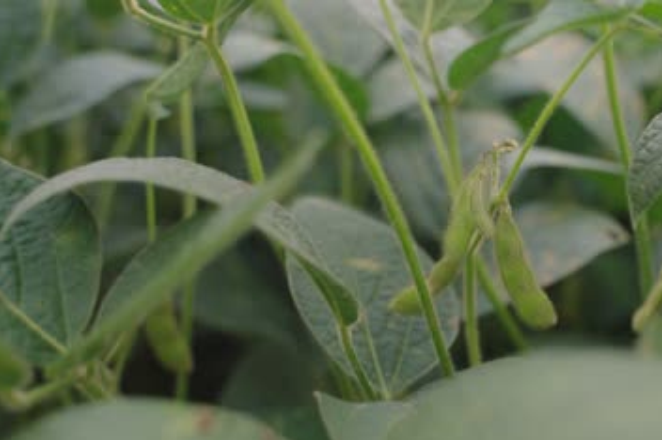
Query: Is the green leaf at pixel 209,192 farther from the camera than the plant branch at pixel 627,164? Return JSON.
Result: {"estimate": false}
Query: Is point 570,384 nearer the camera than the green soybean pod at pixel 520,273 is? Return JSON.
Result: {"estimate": true}
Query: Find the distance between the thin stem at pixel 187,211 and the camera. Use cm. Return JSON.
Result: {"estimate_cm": 70.9}
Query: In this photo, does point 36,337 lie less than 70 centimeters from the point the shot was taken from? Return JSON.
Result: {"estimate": true}
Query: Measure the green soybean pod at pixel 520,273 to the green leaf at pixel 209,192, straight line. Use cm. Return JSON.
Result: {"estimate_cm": 13.6}
